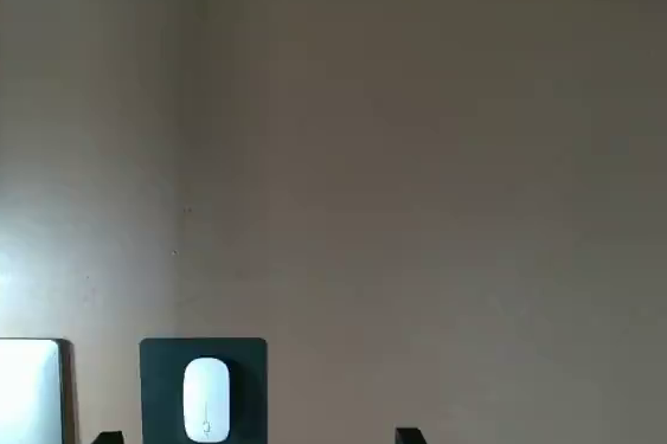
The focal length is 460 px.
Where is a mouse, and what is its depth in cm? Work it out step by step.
Pixel: (206, 398)
Opposite edges: (206, 358), (206, 442)
Apparent span = 442 - 358 = 84 px
Actual span ≈ 10.7 cm
Depth = focal length · actual span / apparent span = 460 · 10.7 / 84 = 58.6 cm
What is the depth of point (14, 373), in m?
0.581
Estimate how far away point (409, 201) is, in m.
0.571
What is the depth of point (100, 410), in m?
0.592
